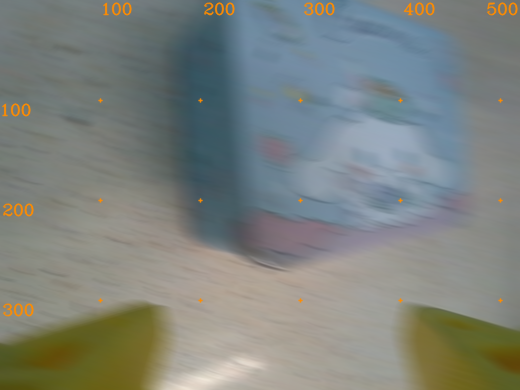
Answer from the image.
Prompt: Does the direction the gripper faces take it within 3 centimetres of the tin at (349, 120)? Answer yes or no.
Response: no

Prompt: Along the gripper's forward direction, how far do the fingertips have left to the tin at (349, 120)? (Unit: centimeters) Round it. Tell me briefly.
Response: Approximately 10 centimetres.

